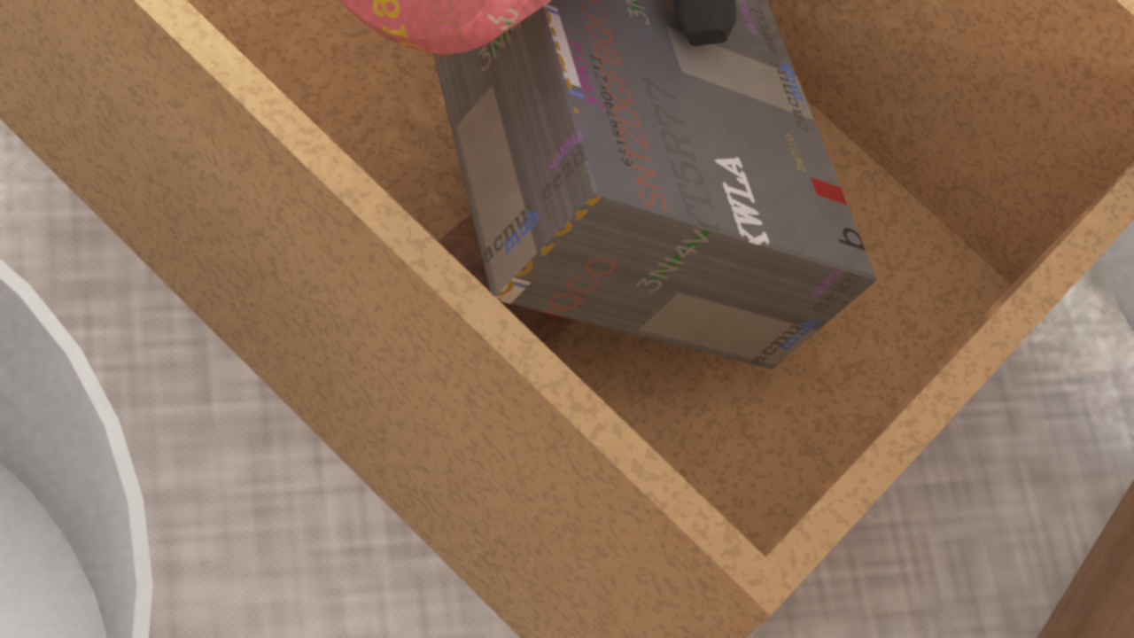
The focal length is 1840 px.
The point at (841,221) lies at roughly 49 cm from the camera.
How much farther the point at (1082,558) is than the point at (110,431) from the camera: 17 cm.
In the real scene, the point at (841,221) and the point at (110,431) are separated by 21 cm, point to point.
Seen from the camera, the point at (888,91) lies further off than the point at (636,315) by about 8 cm.
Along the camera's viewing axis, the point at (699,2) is 49 cm out.
